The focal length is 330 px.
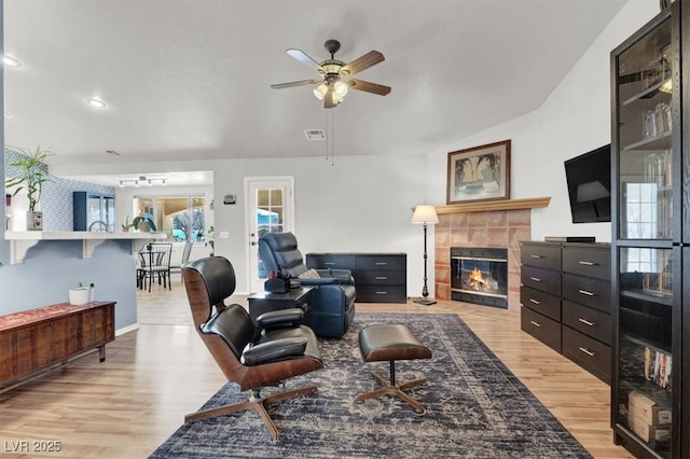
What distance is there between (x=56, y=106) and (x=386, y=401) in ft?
17.7

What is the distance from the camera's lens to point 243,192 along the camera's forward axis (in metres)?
5.91

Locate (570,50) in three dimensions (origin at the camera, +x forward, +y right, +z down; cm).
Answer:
(322, 221, -175)

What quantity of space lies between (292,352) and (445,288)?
408 cm

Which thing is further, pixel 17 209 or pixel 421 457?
pixel 17 209

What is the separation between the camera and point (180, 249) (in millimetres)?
8414

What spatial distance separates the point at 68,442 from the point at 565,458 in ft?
8.56

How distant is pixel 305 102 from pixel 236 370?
11.5 feet

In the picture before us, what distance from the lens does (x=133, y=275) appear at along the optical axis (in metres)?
3.90

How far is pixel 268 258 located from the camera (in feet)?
12.0

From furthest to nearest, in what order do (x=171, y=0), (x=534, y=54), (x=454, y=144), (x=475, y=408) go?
(x=454, y=144), (x=534, y=54), (x=171, y=0), (x=475, y=408)

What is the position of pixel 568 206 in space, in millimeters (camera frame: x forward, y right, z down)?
(3635, 2465, -255)

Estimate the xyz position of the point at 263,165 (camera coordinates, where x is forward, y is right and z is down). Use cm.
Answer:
(589, -145, -115)

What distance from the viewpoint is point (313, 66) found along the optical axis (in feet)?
8.82

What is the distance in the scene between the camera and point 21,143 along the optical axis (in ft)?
17.5

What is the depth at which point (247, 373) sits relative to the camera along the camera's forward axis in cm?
182

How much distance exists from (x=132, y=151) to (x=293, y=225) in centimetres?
302

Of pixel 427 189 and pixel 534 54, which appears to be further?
pixel 427 189

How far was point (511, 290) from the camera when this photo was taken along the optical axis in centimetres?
463

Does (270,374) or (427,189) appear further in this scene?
(427,189)

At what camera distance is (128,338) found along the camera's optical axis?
11.7ft

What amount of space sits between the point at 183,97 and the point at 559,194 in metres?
4.72

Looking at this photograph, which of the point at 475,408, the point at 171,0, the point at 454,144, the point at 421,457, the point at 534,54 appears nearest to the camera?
the point at 421,457
